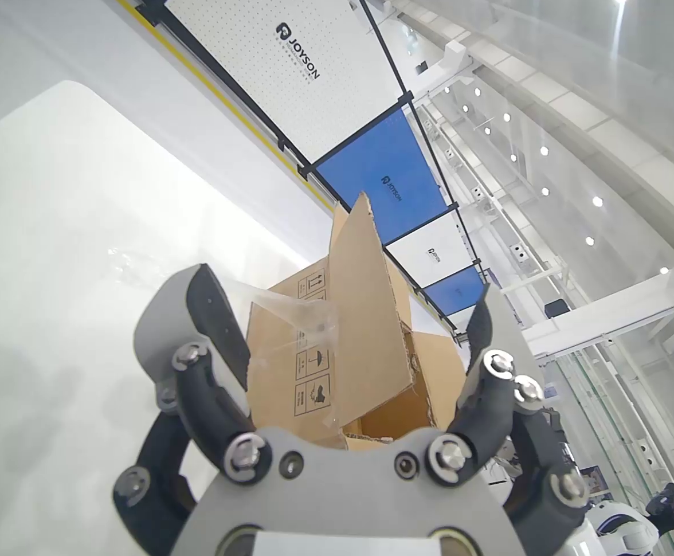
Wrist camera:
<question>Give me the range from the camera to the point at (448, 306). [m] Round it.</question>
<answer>5.18 m</answer>
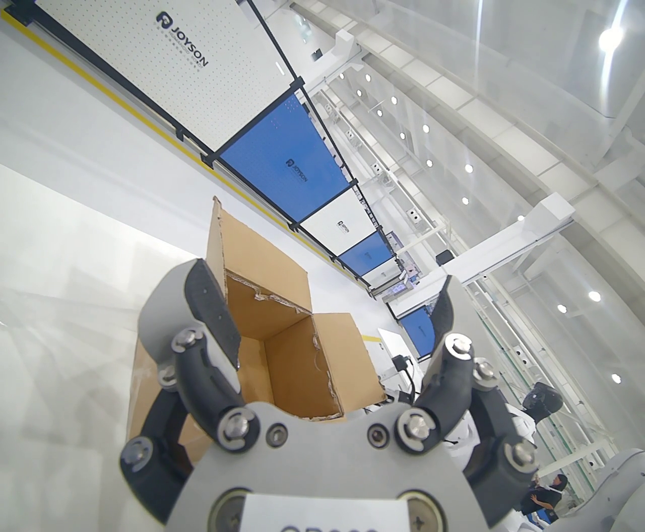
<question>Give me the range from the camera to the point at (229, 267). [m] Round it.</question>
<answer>0.40 m</answer>
